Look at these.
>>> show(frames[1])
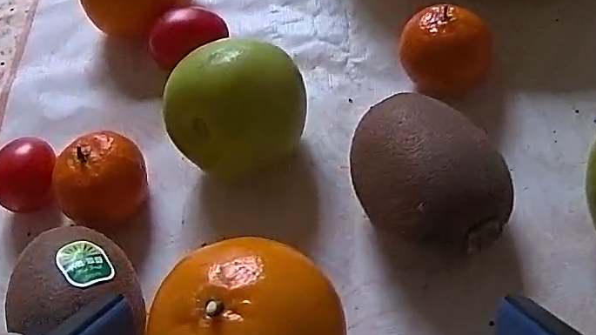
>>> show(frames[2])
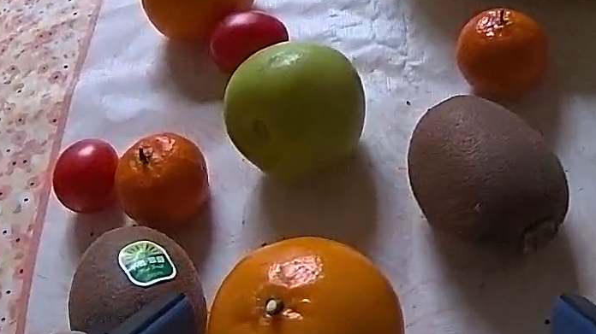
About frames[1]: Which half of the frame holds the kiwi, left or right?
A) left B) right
B

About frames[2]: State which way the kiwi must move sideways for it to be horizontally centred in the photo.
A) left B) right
A

